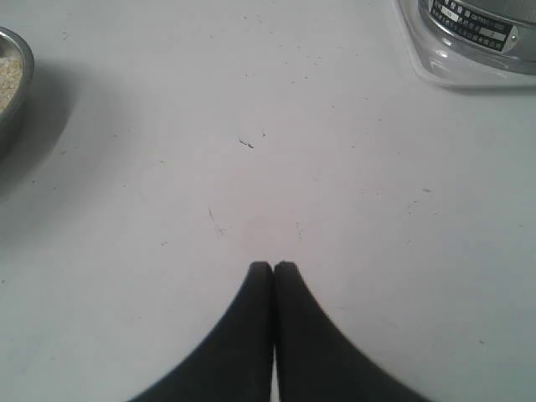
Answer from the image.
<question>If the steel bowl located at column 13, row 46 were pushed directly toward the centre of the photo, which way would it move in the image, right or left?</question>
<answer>right</answer>
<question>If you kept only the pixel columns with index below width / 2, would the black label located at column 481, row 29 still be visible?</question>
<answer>no</answer>
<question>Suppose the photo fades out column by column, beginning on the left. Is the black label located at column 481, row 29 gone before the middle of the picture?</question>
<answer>no</answer>
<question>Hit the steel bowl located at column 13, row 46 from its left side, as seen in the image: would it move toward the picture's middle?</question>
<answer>yes</answer>
